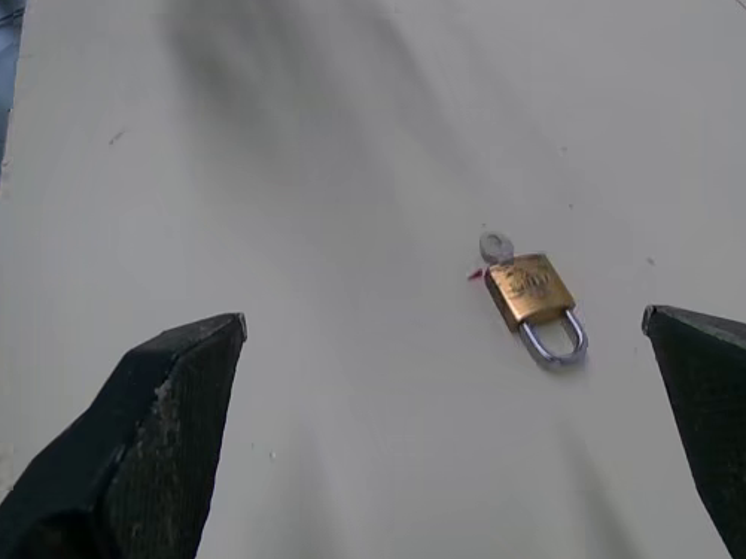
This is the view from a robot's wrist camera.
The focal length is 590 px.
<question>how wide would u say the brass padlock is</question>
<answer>Roughly 0.024 meters</answer>
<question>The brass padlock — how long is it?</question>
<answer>Roughly 0.040 meters</answer>
